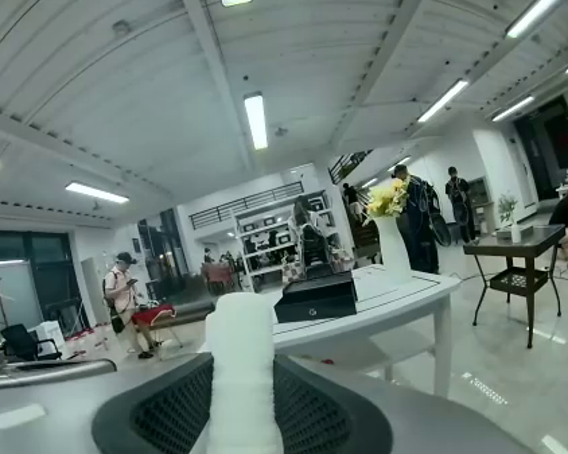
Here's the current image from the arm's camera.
Camera distance of the spot at (242, 387) (feet)? 0.3 feet.
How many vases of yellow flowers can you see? I can see one vase of yellow flowers.
How far into the scene is the spot at (222, 271), counting from the camera (feet)? 14.4 feet.
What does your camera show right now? I see a large, bright room with a white ceiling and strip lights, where several people stand around, with a white table holding a vase and a black box in front of me and a dark table off to the right.
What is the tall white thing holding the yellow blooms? It is a white vase.
